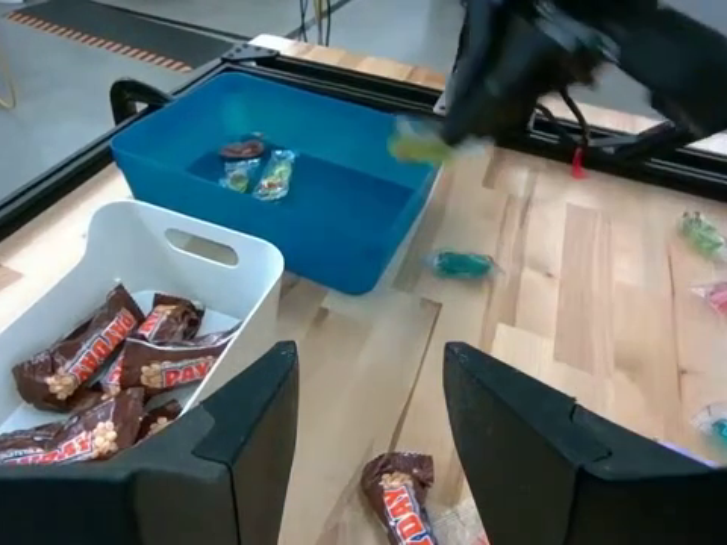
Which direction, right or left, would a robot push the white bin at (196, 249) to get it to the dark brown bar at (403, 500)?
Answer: right
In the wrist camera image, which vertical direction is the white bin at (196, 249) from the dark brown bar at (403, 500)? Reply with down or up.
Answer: up
